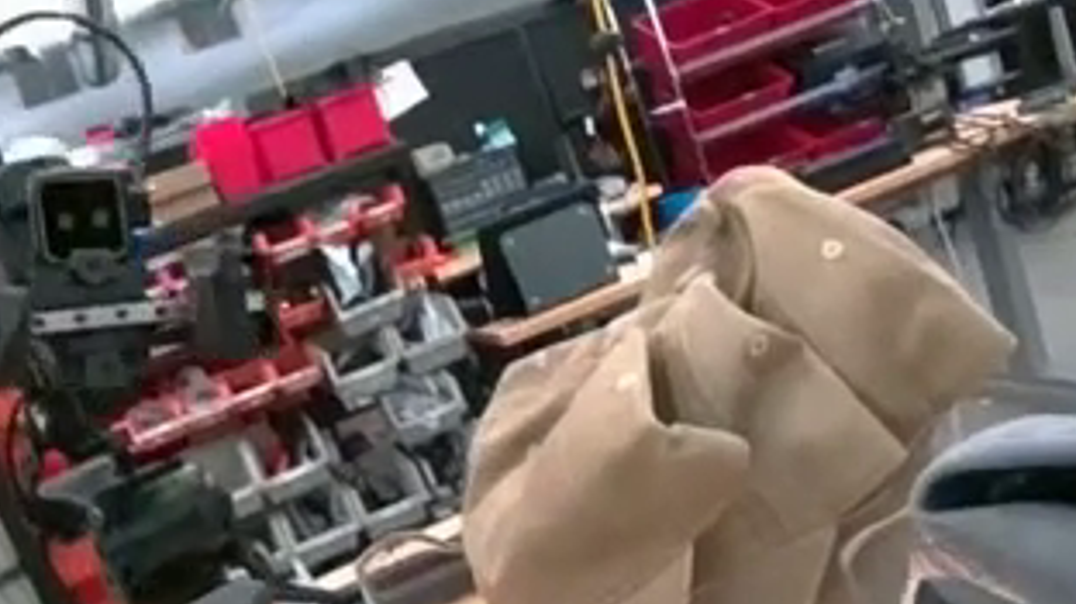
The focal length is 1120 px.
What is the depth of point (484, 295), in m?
2.535
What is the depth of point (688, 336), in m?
0.442
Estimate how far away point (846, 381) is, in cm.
43.3
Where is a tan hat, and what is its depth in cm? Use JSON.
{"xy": [615, 481], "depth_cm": 40.4}
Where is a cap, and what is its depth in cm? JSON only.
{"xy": [829, 274], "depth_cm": 43.5}
